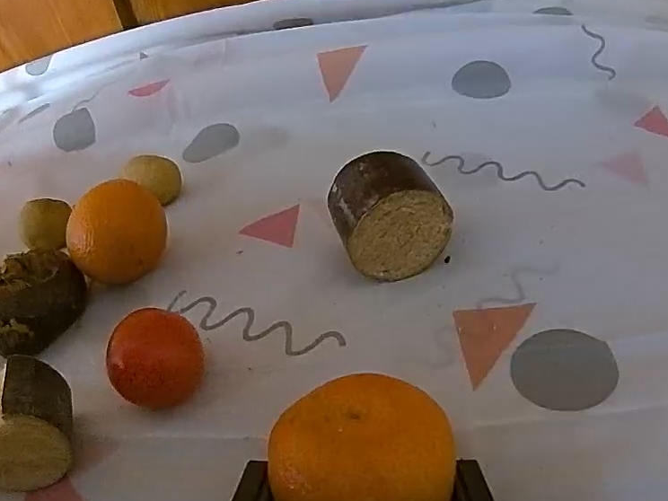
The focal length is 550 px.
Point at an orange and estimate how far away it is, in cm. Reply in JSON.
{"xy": [360, 457], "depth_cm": 10.1}
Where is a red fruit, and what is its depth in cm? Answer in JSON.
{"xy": [155, 347], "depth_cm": 14.2}
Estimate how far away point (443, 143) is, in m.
0.23
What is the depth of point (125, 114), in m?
0.27
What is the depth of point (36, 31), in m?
0.38
